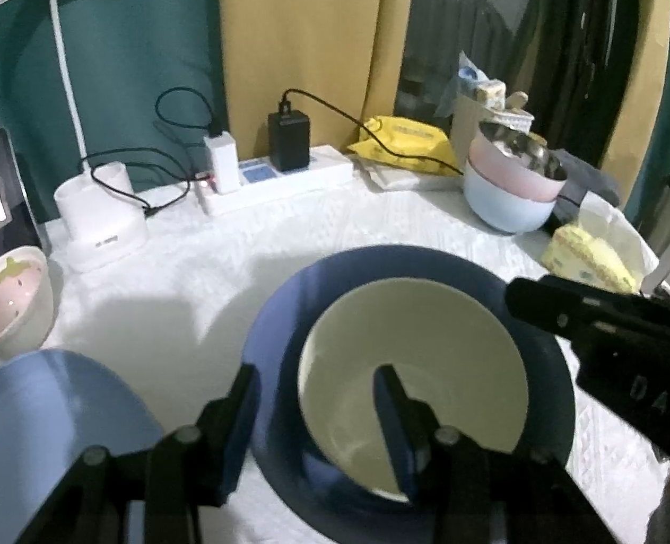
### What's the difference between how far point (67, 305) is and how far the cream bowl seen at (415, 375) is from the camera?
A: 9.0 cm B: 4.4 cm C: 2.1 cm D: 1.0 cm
B

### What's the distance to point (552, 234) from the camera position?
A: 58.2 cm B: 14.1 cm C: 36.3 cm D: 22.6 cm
C

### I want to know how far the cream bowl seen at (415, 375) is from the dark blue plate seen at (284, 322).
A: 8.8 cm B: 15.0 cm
A

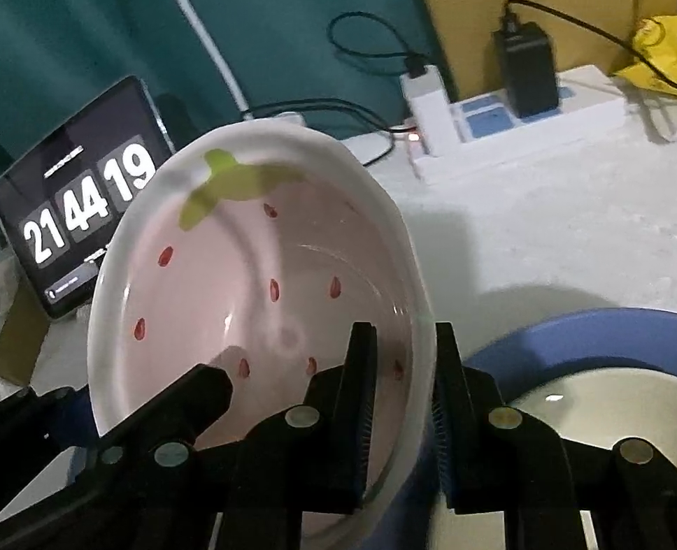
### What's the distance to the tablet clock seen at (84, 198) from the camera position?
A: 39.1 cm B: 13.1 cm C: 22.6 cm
A

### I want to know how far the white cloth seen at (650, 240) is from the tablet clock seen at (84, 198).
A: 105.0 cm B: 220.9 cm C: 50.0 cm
C

